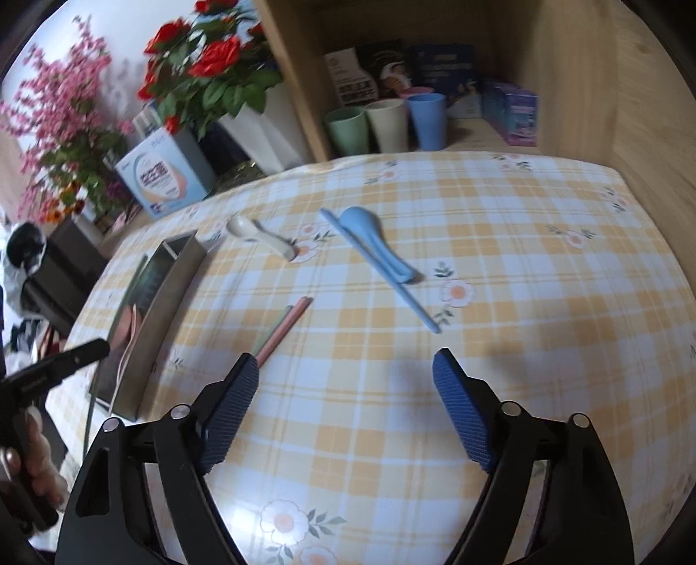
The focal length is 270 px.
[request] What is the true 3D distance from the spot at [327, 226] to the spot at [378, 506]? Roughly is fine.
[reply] 12 in
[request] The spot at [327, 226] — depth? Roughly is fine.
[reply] 13 in
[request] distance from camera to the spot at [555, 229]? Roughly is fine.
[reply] 9 in
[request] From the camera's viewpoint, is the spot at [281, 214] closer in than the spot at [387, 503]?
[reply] No
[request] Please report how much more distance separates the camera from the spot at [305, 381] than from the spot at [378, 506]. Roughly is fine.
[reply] 3 in
